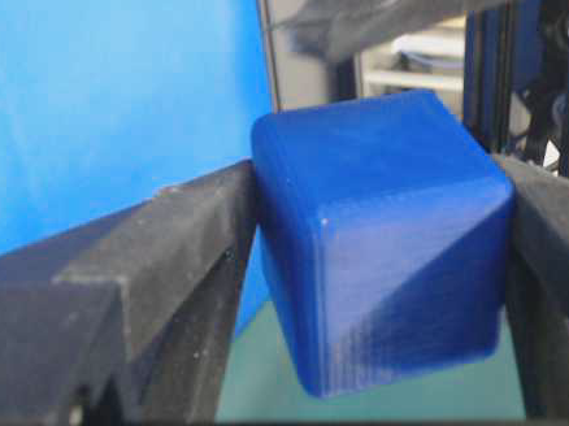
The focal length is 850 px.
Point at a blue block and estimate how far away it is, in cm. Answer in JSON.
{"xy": [378, 239], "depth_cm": 13.9}
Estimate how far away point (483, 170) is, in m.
0.146
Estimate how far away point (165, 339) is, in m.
0.125
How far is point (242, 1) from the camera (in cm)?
59.8
